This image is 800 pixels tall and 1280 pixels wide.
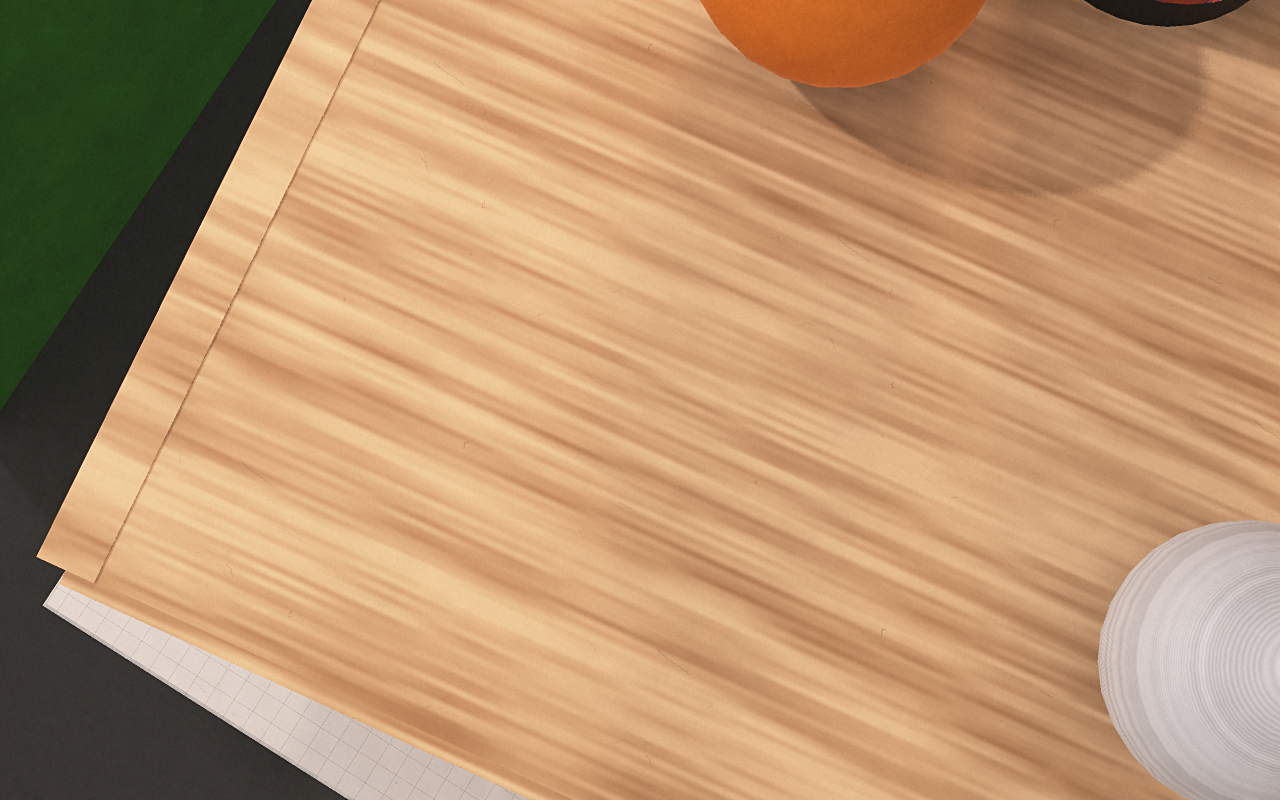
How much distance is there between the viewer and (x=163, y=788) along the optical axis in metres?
1.397

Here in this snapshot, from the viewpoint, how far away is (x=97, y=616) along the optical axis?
788 mm

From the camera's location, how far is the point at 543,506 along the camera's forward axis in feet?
1.279

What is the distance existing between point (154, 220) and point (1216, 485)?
48.10 inches

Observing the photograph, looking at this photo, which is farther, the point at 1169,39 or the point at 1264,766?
the point at 1169,39

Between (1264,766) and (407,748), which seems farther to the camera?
(407,748)

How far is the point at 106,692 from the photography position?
1.407 metres

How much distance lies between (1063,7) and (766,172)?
3.30 inches

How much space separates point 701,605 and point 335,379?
0.101 m

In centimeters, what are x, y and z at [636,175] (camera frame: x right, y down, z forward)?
(-0.1, -5.4, 40.1)

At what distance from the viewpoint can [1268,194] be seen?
40.1cm

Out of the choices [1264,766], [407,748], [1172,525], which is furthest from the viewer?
[407,748]

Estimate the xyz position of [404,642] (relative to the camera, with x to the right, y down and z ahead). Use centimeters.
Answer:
(-5.4, 5.6, 38.5)

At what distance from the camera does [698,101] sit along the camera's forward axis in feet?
1.324

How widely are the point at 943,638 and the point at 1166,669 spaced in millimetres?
62

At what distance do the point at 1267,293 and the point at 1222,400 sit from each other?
2.8 centimetres

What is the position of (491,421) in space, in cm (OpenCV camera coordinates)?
(-3.5, 0.5, 39.3)

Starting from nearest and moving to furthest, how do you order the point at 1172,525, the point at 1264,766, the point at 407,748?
the point at 1264,766
the point at 1172,525
the point at 407,748

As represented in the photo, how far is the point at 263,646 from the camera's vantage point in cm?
38.5

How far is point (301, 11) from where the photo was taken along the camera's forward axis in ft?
4.888

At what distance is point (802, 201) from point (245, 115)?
116.2 centimetres

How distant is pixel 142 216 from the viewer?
1.463 m
